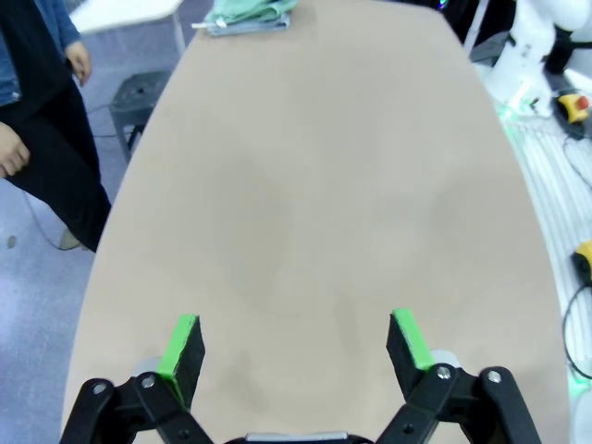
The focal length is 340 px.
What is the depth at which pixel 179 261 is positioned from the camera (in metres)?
0.367

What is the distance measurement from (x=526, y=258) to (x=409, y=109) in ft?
0.957

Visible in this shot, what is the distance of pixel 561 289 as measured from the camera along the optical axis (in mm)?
490

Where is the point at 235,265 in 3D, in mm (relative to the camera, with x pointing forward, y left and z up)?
(365, 66, -42)

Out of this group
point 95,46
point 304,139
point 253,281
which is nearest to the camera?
point 253,281

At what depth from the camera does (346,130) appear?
468mm

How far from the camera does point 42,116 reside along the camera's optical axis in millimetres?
633

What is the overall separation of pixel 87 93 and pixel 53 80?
1682mm

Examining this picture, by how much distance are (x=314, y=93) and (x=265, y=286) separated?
1.067 ft

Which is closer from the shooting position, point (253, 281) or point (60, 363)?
point (253, 281)

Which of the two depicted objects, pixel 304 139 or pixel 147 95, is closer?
pixel 304 139

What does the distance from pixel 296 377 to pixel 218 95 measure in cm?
43.4

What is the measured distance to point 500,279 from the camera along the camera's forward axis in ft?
1.165

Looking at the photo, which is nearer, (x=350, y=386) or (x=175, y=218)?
(x=350, y=386)

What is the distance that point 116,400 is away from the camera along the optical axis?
8.1 centimetres

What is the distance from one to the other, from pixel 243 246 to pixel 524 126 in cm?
78.1

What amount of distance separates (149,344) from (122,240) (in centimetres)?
13.9

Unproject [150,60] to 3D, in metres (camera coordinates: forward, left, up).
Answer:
(2.075, 1.055, 1.213)

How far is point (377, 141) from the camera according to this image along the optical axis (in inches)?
18.15

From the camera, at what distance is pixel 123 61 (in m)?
2.087

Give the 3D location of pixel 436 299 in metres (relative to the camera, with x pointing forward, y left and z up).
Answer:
(0.345, -0.156, -0.080)

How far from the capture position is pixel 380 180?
0.425m

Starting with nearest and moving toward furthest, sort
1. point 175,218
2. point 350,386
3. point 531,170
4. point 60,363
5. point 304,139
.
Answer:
point 350,386 < point 175,218 < point 304,139 < point 531,170 < point 60,363
